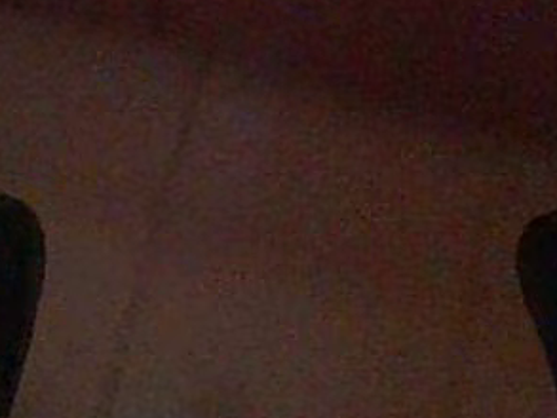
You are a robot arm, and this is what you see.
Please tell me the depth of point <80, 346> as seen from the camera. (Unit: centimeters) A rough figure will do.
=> 68 cm
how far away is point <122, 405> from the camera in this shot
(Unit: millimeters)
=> 674 mm
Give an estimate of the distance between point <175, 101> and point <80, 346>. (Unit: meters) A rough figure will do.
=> 0.25 m
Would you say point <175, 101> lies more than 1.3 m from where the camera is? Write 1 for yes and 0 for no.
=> 0
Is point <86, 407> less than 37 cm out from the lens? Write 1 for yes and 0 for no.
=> 0
